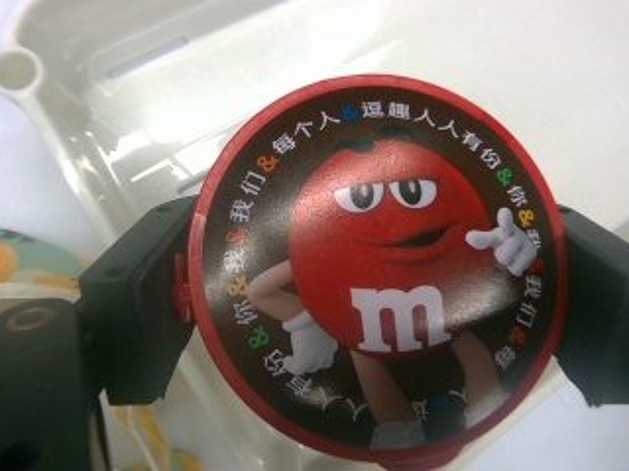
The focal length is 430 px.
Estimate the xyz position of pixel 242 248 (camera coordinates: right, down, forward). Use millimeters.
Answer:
(-12, 2, 74)

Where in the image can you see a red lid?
[374, 275]

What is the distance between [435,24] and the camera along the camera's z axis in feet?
0.65

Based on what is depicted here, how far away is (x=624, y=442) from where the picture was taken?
19.7cm

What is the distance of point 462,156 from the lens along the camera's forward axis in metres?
0.08

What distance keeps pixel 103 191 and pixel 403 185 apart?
0.13 metres

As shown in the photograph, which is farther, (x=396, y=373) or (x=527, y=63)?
(x=527, y=63)

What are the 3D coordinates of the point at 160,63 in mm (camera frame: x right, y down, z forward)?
(-63, -71, 177)

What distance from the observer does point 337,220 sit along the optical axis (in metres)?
0.07

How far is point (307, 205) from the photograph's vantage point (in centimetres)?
7.6

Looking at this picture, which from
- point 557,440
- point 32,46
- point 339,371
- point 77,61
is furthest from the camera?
point 557,440

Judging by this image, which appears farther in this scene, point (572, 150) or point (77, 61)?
point (572, 150)

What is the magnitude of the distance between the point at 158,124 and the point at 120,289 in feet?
0.41

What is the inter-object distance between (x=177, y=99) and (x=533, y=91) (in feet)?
0.54

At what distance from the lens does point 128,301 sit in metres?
0.07

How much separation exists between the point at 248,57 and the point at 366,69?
0.05m

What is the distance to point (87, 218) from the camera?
16.8 cm

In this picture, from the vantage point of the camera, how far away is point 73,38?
160 millimetres
